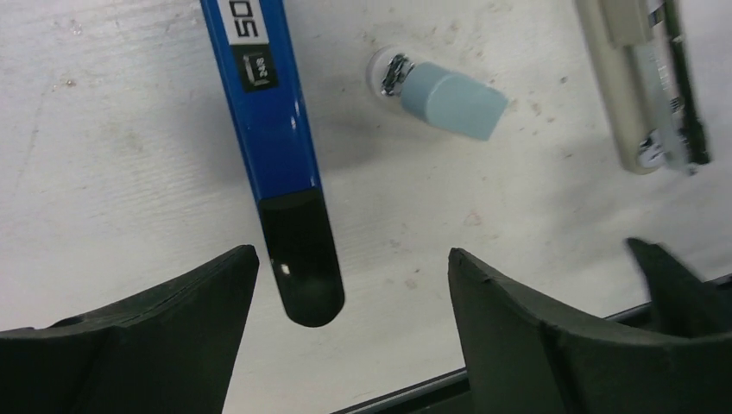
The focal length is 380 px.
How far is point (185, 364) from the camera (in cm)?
9.0
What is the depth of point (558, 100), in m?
0.215
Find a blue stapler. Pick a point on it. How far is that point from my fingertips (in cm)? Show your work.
Where the fingertips would meet: pixel (351, 254), depth ≈ 14.9 cm
Blue stapler: pixel (269, 112), depth ≈ 13.6 cm
Forward = object depth - fingertip depth = 13.6 - 14.9 = -1.3 cm
Right of the fingertips ≈ -2.9 cm
Down from the fingertips ≈ -5.3 cm
Straight-line distance = √(forward² + right² + down²) = √((-1.3)² + (-2.9)² + (-5.3)²) = 6.2 cm
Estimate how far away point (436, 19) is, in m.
0.177
